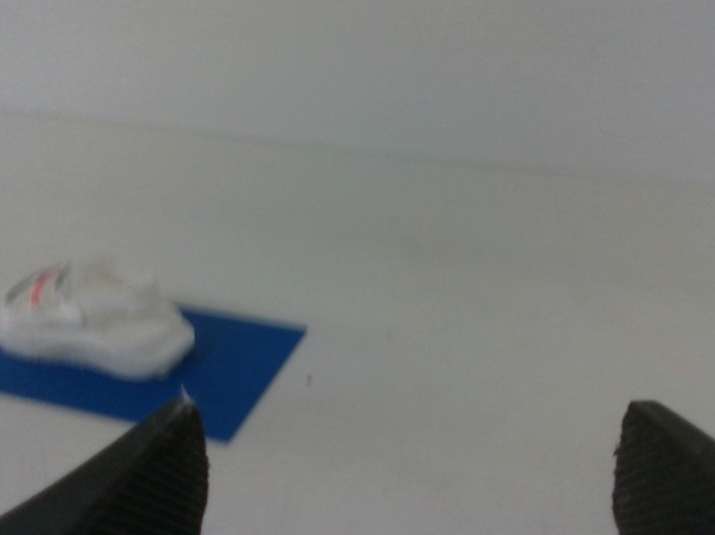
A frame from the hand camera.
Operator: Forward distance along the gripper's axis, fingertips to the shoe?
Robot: approximately 0.237 m
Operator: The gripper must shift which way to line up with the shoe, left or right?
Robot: left
